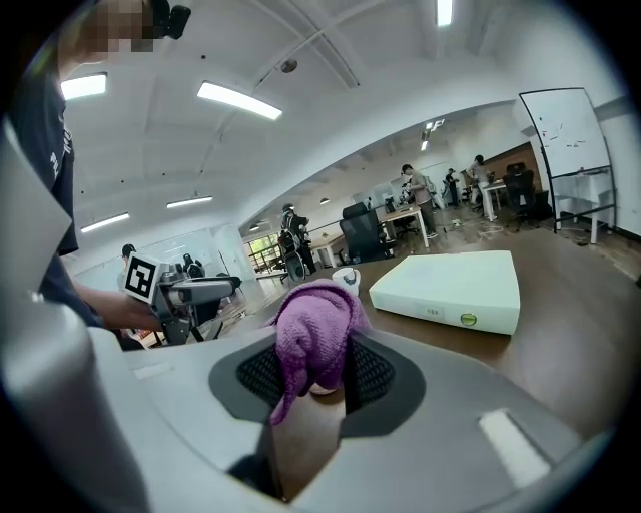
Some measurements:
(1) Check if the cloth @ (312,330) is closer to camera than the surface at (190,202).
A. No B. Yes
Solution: B
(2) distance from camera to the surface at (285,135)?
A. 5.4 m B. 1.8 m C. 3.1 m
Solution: C
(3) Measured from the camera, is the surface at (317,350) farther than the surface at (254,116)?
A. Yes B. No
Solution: B
